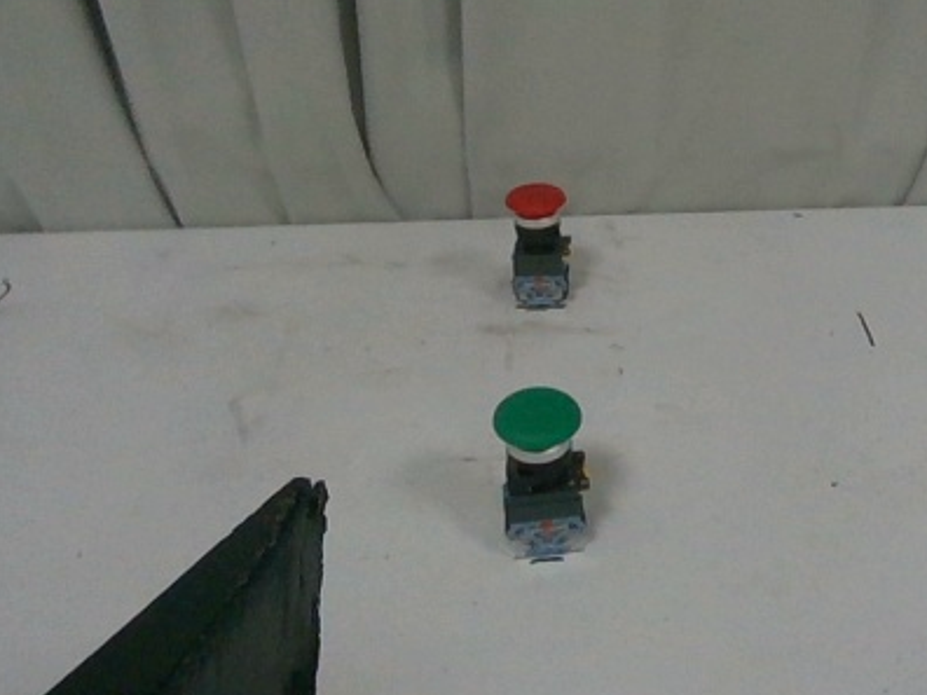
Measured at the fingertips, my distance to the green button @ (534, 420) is 0.297 m.
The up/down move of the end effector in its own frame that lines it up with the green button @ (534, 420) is 0.180 m down.
